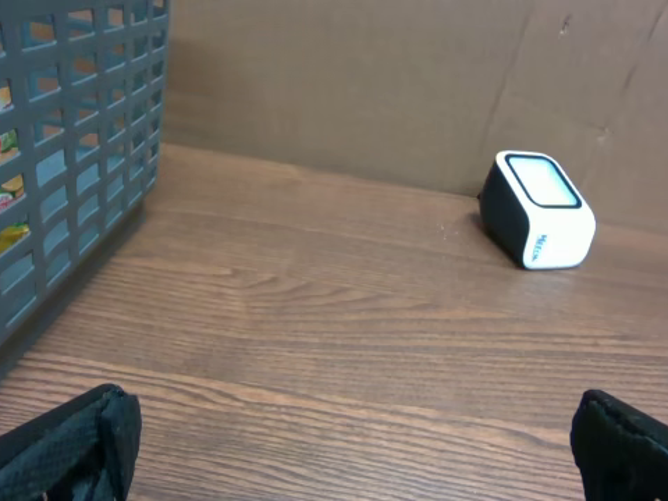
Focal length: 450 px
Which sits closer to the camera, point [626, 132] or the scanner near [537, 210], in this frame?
the scanner near [537, 210]
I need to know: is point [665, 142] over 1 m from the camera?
no
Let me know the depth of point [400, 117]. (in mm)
579 mm
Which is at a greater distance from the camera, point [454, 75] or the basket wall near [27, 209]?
point [454, 75]
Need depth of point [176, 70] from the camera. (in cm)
57.4 cm
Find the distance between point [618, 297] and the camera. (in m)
0.458 m
